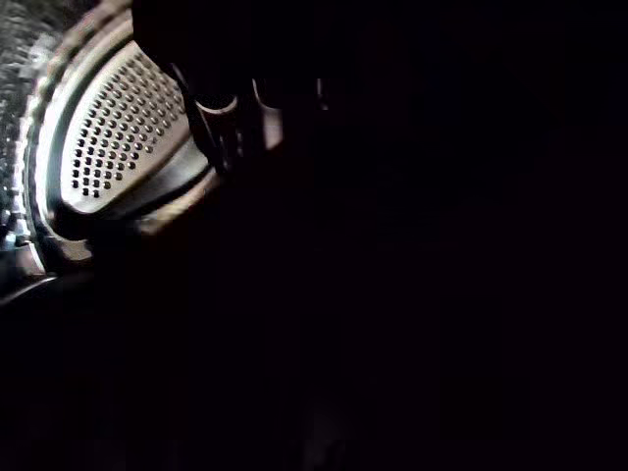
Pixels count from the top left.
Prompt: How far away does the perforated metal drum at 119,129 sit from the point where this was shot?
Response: 40.4 centimetres.

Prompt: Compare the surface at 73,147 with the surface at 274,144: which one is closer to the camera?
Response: The surface at 274,144.

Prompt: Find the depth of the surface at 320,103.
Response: 8.0 centimetres.

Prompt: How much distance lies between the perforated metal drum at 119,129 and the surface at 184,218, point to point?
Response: 40.2 centimetres.

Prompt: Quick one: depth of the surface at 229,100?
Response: 9.3 centimetres.

